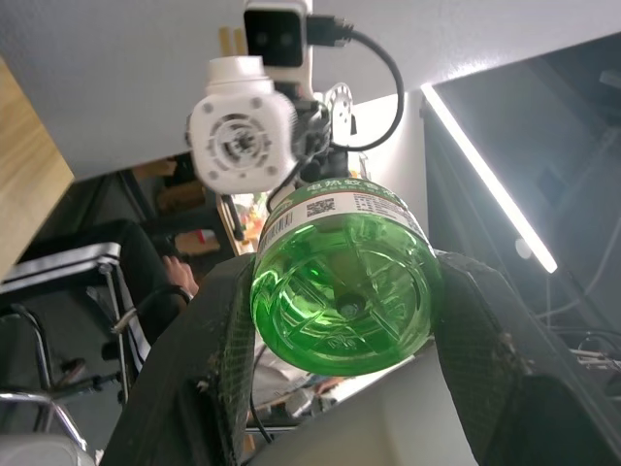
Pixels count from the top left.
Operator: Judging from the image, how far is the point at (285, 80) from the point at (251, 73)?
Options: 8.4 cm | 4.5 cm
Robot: 8.4 cm
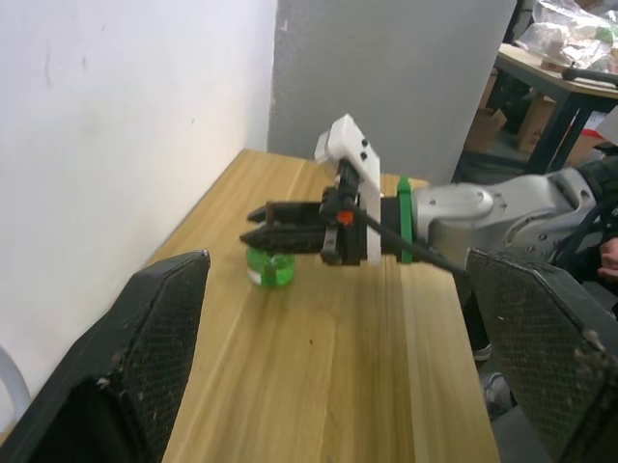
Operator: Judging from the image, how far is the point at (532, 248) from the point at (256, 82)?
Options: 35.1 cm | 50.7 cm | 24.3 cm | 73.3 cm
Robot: 50.7 cm
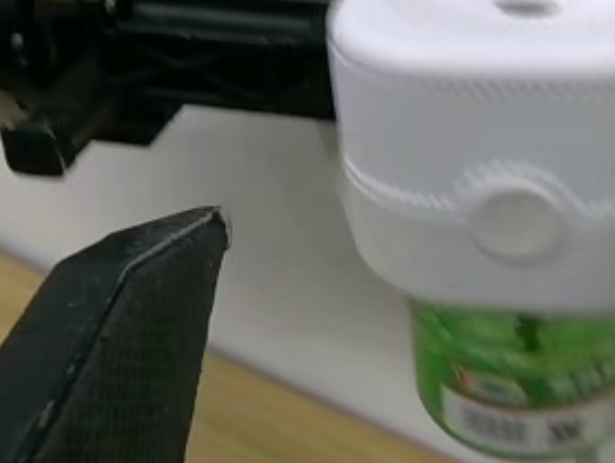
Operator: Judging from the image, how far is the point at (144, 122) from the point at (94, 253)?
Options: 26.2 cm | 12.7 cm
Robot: 12.7 cm
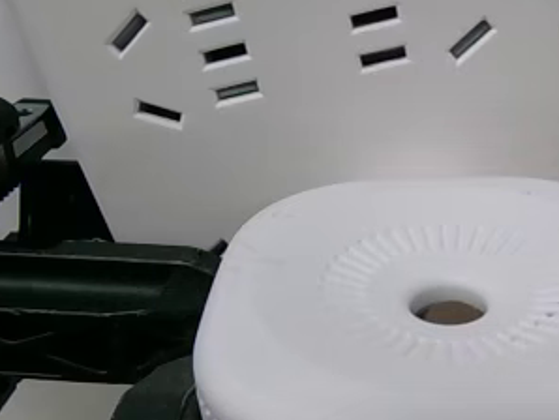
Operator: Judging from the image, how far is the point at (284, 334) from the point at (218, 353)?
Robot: 0.7 cm
